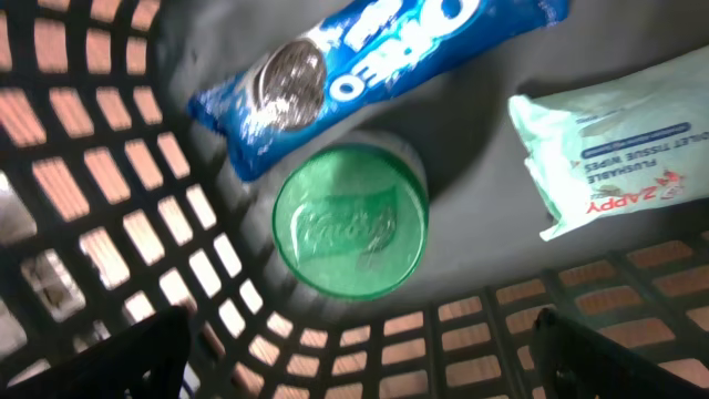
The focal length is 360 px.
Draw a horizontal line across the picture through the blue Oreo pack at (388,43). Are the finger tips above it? No.
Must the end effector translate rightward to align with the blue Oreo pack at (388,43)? yes
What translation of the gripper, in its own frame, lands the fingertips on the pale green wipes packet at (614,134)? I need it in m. Shift 0.127m right, 0.024m up and 0.101m forward.
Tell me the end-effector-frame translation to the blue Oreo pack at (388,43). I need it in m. The gripper should go 0.016m right, 0.063m up and 0.126m forward.
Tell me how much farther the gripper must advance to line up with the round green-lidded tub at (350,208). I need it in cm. About 5.9cm along the axis.
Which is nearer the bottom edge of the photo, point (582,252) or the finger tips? The finger tips are closer to the bottom edge than point (582,252).
